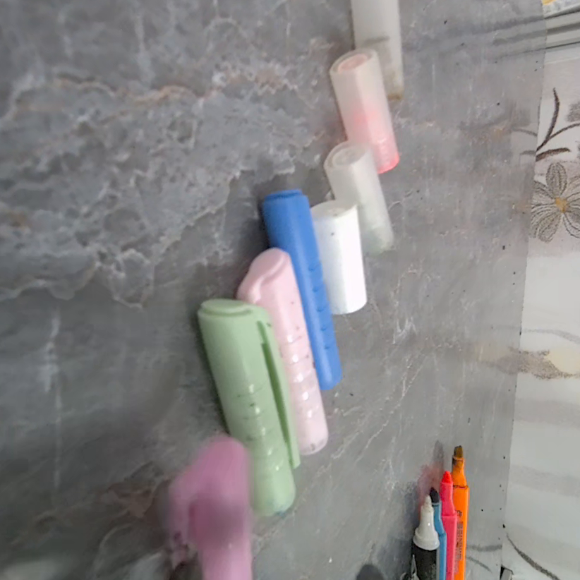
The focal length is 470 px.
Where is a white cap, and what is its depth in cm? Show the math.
Position in the image: (352, 172)
Opposite edges: (341, 142), (378, 253)
Size in the image = √((378 - 341)² + (253 - 142)²) = 117 px
True size ≈ 3.7 cm
Depth = focal length × true size / size in the image = 470 × 3.7 / 117 = 14.9 cm
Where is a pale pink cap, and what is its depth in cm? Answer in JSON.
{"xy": [357, 73], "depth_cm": 14.5}
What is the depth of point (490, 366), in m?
0.443
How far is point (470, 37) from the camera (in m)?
0.287
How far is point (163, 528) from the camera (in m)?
0.106
